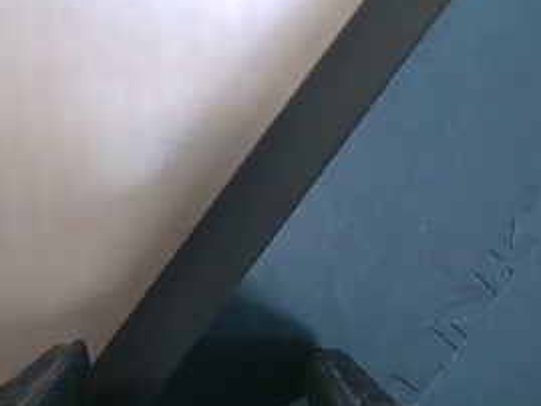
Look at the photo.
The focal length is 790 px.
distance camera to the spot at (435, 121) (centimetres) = 14.3
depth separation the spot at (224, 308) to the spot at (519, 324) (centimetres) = 3.1
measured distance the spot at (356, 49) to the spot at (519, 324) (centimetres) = 6.7
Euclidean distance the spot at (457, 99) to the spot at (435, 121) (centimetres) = 0.6
